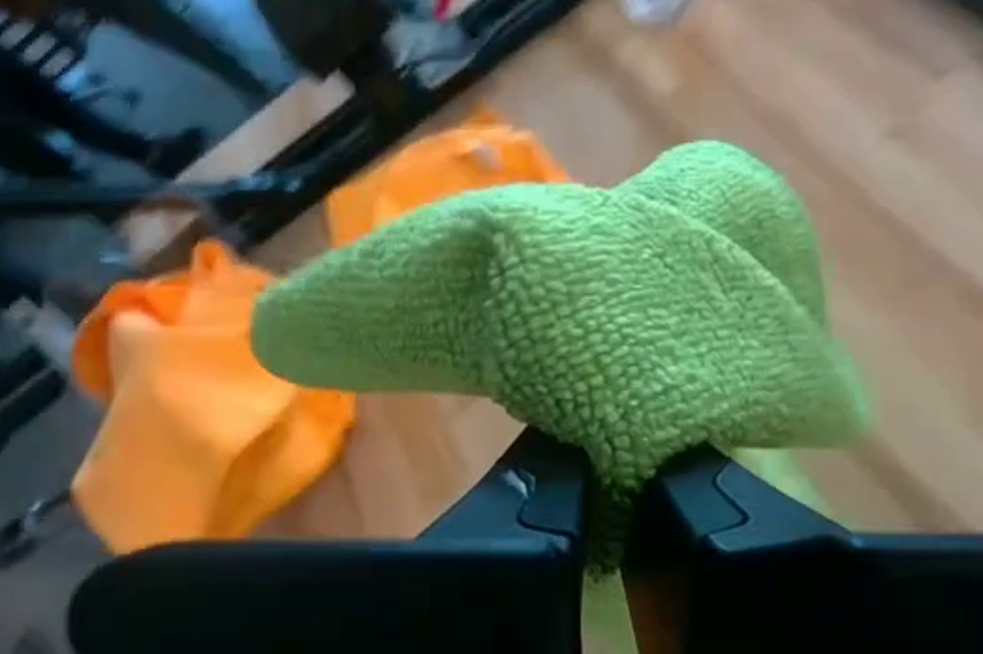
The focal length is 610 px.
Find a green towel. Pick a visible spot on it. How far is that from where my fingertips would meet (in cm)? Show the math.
Where the fingertips would meet: at (605, 416), depth ≈ 10.9 cm
Green towel: at (598, 457), depth ≈ 8.1 cm
Ahead = object depth − fingertip depth = 8.1 − 10.9 = -2.8 cm
Right of the fingertips ≈ -0.4 cm
Down from the fingertips ≈ 0.1 cm
Total distance = √(ahead² + right² + down²) = √((-2.8)² + (-0.4)² + 0.1²) = 2.8 cm
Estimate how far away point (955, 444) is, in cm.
31.6
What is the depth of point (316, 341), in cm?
10.8
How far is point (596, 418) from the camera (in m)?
0.081
